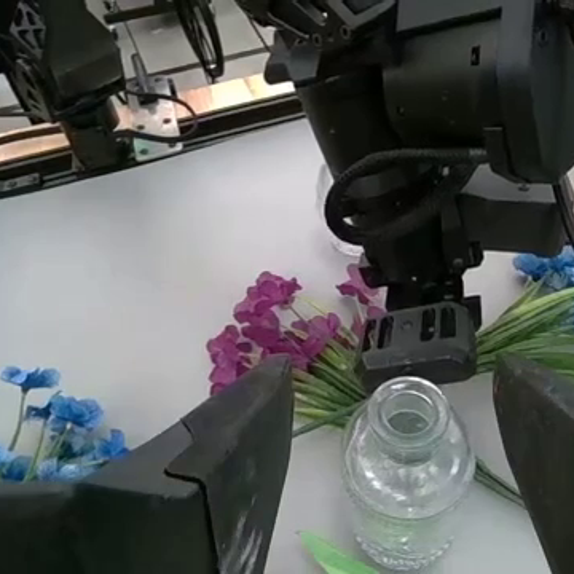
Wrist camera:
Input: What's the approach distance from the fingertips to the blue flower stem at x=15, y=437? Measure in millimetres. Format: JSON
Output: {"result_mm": 198}
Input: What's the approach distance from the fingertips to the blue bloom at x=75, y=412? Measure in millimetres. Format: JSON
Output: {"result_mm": 184}
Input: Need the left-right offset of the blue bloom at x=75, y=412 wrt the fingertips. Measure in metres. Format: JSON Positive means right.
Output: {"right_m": -0.184}
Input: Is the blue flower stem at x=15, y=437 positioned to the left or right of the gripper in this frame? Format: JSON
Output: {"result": "left"}
